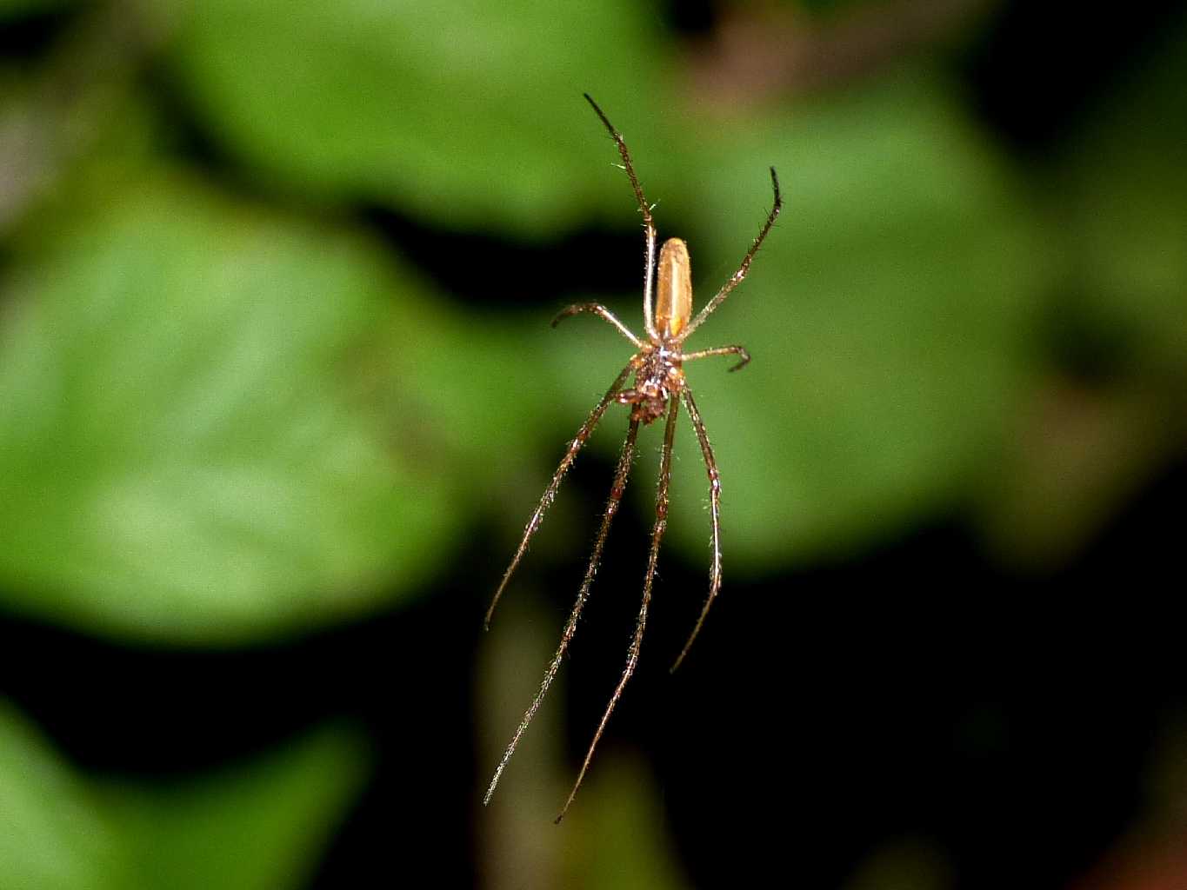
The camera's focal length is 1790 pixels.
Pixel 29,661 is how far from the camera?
9.5 centimeters
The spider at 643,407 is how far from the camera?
8.7 centimeters
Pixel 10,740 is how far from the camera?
8.7 centimeters
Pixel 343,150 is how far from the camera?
9.0 centimeters
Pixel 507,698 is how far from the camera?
10.1 centimeters
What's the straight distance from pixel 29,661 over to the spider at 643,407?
3.6 centimeters
